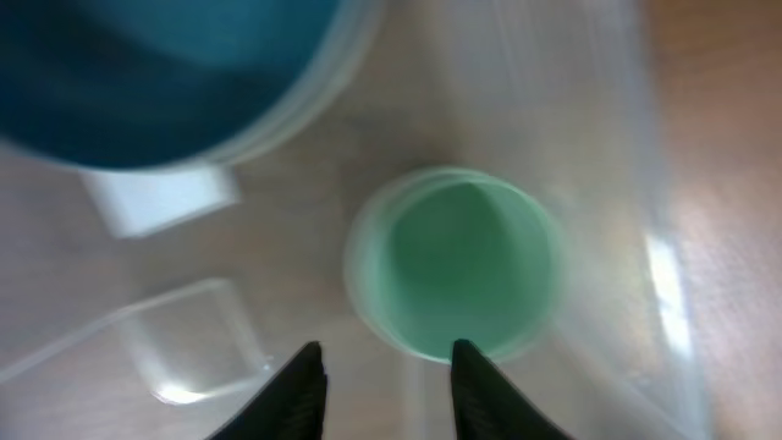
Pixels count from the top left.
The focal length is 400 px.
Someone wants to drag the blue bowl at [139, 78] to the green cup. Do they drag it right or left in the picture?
right
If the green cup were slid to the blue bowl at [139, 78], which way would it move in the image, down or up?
up
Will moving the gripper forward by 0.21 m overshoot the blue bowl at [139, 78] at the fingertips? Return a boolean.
true
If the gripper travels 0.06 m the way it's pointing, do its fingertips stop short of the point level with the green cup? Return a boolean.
true
